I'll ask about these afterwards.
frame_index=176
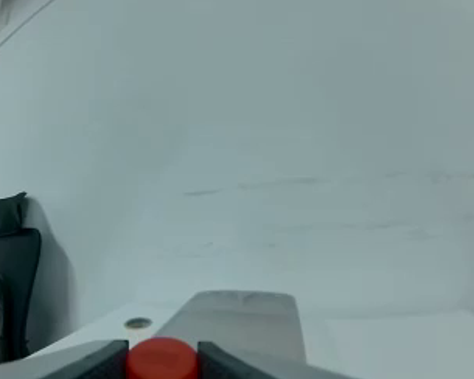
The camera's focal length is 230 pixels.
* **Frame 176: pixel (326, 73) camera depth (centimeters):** 58.5
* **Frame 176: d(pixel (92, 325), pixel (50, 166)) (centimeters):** 61.0
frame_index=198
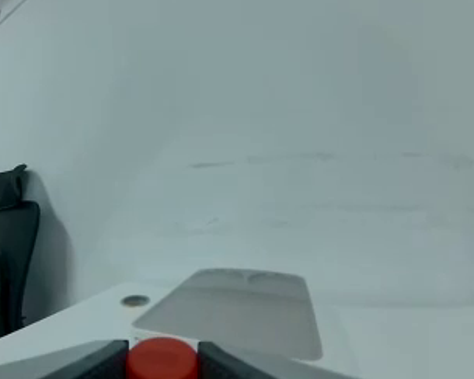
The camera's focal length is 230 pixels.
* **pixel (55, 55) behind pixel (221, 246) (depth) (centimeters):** 14.1
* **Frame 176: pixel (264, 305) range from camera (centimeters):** 40.0
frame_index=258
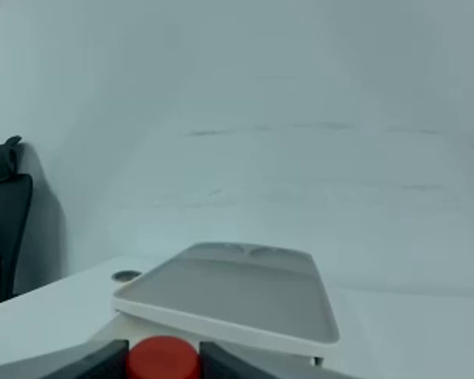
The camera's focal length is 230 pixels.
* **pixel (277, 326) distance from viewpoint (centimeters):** 17.6
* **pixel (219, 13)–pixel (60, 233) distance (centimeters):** 79.0
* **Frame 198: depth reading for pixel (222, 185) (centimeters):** 55.3
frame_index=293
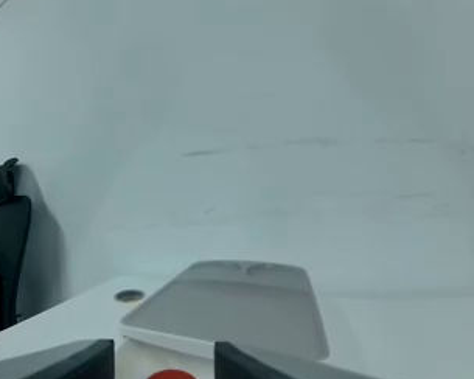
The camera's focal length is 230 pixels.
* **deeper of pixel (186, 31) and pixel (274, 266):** pixel (186, 31)
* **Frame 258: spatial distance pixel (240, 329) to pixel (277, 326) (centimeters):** 3.1
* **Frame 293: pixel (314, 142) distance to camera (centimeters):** 50.1
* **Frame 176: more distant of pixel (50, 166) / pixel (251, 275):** pixel (50, 166)
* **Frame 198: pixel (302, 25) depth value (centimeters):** 54.4
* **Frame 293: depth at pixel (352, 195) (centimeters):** 48.6
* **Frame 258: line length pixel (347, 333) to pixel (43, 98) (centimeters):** 102.7
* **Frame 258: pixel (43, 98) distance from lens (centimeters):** 62.2
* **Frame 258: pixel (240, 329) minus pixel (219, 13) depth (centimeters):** -34.7
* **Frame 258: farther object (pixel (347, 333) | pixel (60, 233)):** pixel (60, 233)
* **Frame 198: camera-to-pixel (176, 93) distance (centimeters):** 58.6
